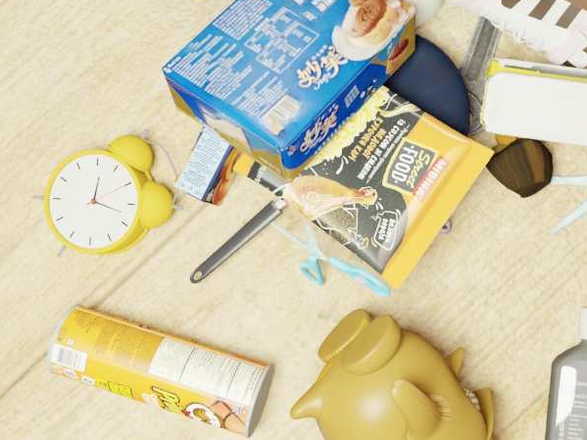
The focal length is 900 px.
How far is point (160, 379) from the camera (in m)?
0.882
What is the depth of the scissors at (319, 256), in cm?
89.4
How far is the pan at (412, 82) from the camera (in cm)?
93.6
